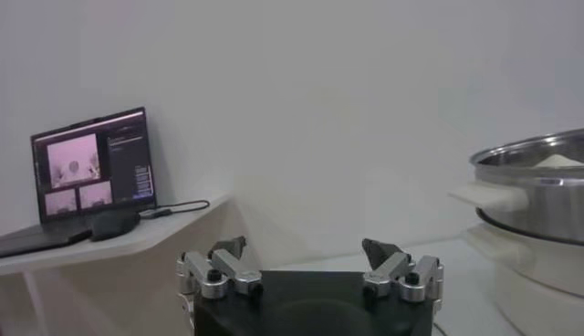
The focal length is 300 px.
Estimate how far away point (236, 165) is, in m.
0.75
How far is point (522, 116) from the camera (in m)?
0.62
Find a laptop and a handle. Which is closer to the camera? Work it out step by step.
Laptop: pixel (94, 175), depth ≈ 78.9 cm
Handle: pixel (491, 196), depth ≈ 33.0 cm
Compare the depths: 33.0 < 78.9
Closer to the camera: handle
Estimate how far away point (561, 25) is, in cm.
59.2
